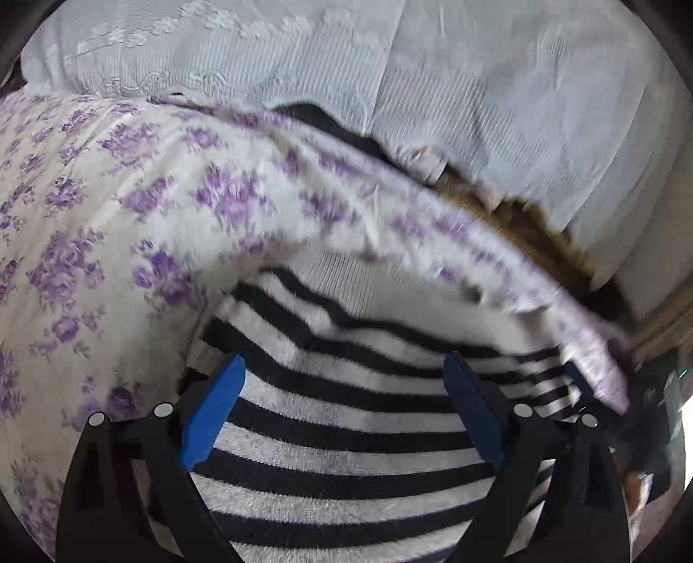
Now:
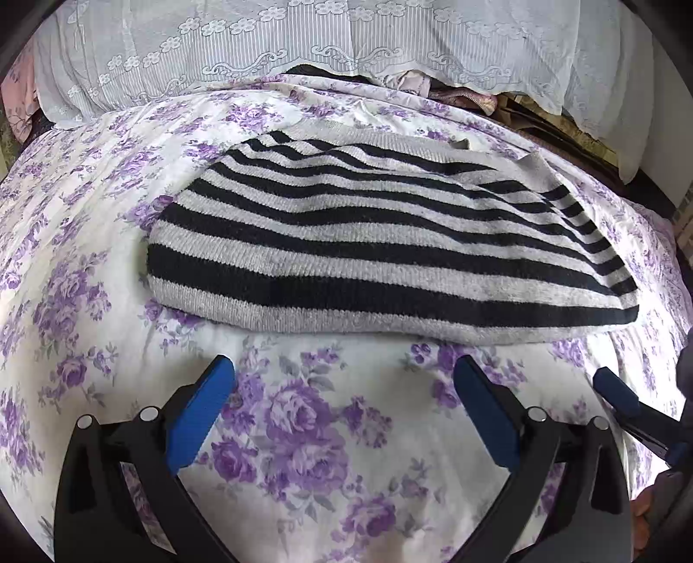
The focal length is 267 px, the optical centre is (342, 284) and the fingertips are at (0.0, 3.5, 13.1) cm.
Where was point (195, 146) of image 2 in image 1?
[149, 258]
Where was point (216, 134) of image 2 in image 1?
[180, 231]
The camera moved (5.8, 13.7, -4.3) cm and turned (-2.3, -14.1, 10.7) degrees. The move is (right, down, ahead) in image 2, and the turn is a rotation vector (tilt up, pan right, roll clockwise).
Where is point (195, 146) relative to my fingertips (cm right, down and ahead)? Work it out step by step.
Same point in image 1: (149, 258)
Lens distortion: too large to triangulate
Depth ≈ 21.3 cm
Right of the camera ≈ -14.9 cm
Down from the camera ≈ -14.1 cm
From the fingertips = (right, down, depth) - fingertips = (-14.9, -14.1, 21.3) - (0.0, 3.5, 13.1) = (-14.9, -17.6, 8.2) cm
Between the fingers? no
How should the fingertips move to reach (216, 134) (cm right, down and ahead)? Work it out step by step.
Same point in image 1: (180, 231)
Lens distortion: too large to triangulate
Depth ≈ 23.3 cm
Right of the camera ≈ -13.7 cm
Down from the camera ≈ -16.3 cm
From the fingertips = (right, down, depth) - fingertips = (-13.7, -16.3, 23.3) - (0.0, 3.5, 13.1) = (-13.7, -19.8, 10.2) cm
Between the fingers? no
